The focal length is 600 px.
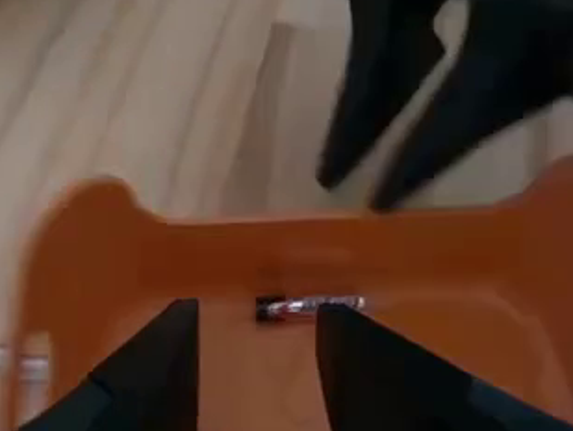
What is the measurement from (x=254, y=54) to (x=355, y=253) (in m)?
0.132

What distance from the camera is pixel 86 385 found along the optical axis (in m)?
0.069

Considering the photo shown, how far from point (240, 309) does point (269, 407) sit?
42 mm

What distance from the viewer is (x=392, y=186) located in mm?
223

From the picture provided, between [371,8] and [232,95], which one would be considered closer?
[371,8]

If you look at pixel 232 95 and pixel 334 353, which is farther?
pixel 232 95

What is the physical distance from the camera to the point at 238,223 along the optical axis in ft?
0.777

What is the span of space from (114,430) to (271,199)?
0.223m

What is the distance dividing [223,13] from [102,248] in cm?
17.6

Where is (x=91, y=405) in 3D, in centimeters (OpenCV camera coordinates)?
(-2.2, 2.1, 6.4)

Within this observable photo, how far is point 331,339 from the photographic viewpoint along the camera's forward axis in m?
0.099

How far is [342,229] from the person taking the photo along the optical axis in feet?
0.805

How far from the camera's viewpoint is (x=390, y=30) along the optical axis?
217mm

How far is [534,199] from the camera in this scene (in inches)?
9.85

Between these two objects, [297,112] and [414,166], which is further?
[297,112]

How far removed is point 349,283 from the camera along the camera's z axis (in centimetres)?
26.1

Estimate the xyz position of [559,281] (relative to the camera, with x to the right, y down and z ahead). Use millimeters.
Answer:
(105, 26, 251)
